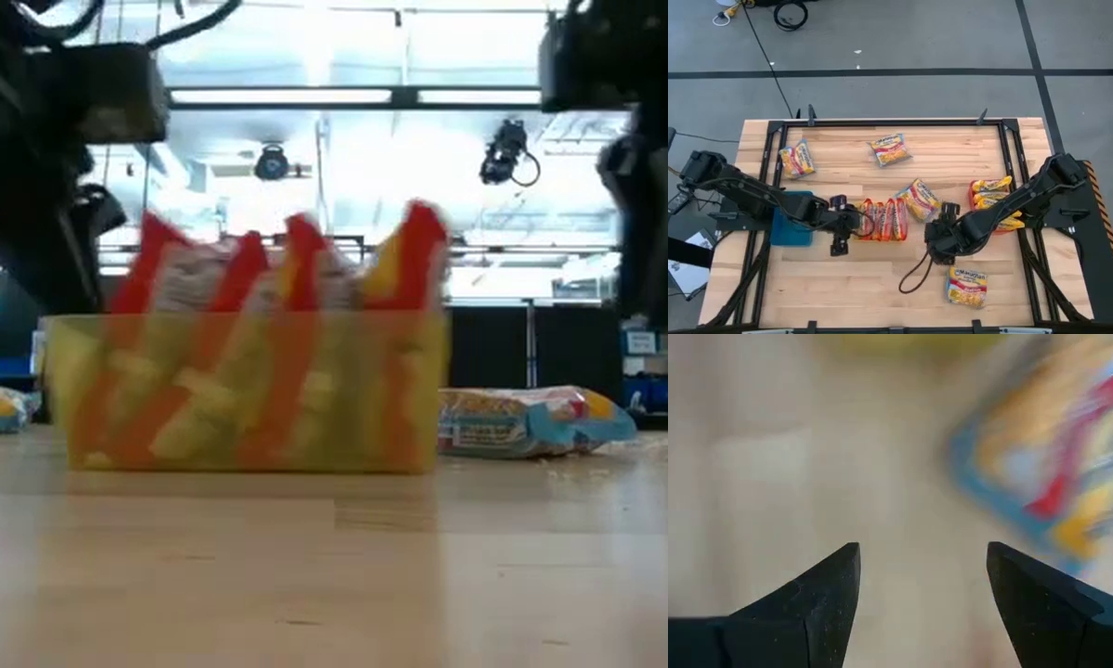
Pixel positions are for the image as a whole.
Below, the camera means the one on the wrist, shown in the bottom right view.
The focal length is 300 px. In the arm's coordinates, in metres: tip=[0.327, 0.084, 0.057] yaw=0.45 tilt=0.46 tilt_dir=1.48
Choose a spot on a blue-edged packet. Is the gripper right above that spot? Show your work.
Blue-edged packet: pixel (1062, 452)
Spot straight below the gripper: (891, 537)
Gap right in the picture ≈ 0.118 m
Gap up in the picture ≈ 0.053 m
Picture right, in the arm's axes = (cos(yaw), sin(yaw)) = (cos(0.45), sin(0.45)) = (0.900, 0.435)
Picture up, in the arm's axes = (-sin(yaw), cos(yaw)) = (-0.435, 0.900)
Move = gap right · picture right + gap up · picture up = 0.118 · (0.900, 0.435) + 0.053 · (-0.435, 0.900) = (0.083, 0.099) m
New position = tip + move = (0.327, 0.084) + (0.083, 0.099) = (0.410, 0.183) m
Distance to move = √(0.083² + 0.099²) = 0.129 m
Lined up (within 0.02 m)? 0.129 ≥ 0.02, so no
